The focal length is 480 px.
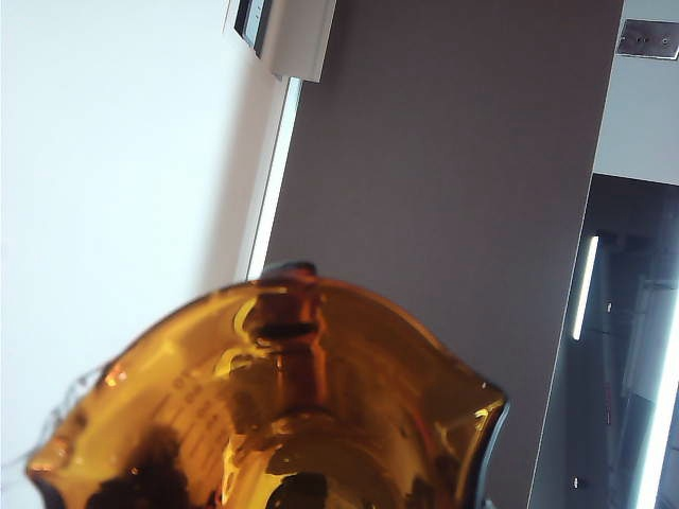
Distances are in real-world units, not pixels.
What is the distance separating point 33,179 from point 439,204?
0.357 m

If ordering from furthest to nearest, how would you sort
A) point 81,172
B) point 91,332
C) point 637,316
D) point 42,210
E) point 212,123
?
point 637,316 > point 212,123 > point 91,332 > point 81,172 > point 42,210

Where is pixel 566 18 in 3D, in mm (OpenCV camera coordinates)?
(223, -237, 489)

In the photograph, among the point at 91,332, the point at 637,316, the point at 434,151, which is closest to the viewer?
the point at 91,332

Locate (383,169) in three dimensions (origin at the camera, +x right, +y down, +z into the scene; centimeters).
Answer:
(4.1, -9.1, 52.0)

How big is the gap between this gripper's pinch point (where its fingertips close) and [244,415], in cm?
1.3

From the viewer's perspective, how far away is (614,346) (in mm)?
4329

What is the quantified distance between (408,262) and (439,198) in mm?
74

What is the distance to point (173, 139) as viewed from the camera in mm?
384

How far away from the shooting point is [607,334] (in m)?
4.362

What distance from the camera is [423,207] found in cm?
50.6

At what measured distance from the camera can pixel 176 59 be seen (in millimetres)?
370

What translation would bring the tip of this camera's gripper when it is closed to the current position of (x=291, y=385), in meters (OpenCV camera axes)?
(-0.002, -0.010, 0.004)

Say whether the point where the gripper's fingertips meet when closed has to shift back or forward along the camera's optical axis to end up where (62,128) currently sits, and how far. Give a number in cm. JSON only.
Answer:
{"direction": "forward", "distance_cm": 18.6}

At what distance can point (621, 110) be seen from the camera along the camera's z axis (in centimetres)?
212.4

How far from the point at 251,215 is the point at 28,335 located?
28.7 centimetres

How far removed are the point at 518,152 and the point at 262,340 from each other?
0.455 metres

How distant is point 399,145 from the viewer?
51.8cm

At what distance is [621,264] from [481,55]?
4148 millimetres

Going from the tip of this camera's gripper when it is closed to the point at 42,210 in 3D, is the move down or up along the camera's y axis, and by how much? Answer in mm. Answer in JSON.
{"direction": "up", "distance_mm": 62}

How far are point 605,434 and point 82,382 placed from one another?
4.985 meters

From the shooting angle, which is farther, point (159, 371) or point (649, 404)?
point (649, 404)

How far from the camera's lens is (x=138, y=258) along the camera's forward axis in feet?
1.219

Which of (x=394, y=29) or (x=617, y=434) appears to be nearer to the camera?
(x=394, y=29)

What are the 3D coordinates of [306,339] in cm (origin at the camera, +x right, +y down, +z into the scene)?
(-0.8, 1.7, 9.3)

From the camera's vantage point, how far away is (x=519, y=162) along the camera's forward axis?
0.486m

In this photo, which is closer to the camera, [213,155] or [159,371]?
[159,371]
